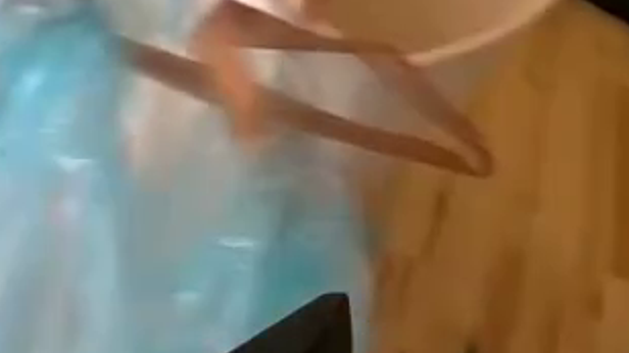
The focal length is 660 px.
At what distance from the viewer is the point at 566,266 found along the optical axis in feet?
1.964

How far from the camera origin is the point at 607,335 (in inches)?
22.55

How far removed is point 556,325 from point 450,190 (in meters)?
0.156

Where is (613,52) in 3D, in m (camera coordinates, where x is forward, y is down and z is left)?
(0.778, -0.156, -0.370)

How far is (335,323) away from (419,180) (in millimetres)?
513

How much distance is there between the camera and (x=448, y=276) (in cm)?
55.8

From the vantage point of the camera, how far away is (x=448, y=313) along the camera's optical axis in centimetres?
54.0

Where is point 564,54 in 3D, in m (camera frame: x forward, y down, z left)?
(0.746, -0.145, -0.293)

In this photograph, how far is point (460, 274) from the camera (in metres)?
0.563

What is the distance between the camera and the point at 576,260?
60.6 centimetres

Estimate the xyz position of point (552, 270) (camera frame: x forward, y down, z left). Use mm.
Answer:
(591, 88, -222)

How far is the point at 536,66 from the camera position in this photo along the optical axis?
72.1cm

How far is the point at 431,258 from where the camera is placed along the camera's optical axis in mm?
562

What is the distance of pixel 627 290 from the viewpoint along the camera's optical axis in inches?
23.83
